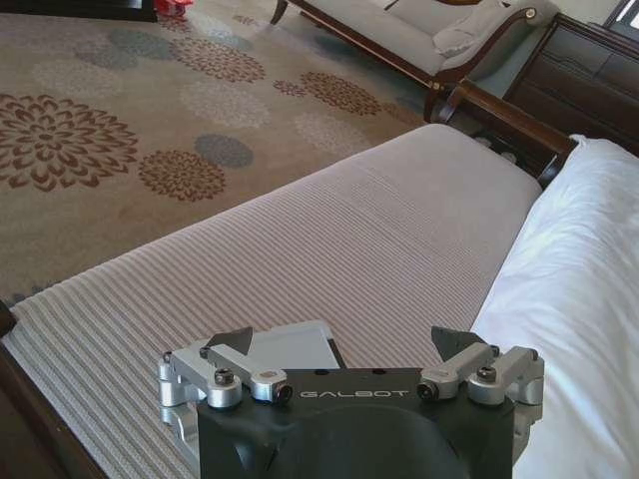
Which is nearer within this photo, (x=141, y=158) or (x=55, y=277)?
(x=55, y=277)

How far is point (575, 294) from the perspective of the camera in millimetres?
543

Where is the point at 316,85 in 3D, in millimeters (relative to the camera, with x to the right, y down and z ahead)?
(-29, -1026, 2531)

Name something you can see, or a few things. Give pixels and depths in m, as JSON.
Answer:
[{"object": "bench", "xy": [329, 240], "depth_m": 0.709}]

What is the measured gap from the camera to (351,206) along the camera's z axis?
2.693ft

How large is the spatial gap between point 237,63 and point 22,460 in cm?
238.5

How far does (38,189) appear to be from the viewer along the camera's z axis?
1.153 m

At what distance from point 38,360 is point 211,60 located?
2.195 meters

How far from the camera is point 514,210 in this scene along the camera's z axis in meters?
1.087

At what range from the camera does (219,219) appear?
0.662 meters

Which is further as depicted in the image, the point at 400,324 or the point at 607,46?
the point at 607,46

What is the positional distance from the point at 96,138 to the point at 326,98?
142.7 cm

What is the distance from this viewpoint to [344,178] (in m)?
0.903

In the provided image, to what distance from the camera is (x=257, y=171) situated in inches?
63.41

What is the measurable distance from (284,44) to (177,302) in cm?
283.1

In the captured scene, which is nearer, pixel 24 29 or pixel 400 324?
pixel 400 324

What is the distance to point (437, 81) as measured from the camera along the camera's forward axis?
2640mm

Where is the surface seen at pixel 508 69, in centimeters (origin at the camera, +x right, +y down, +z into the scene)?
(137.9, -128.4, 286.3)
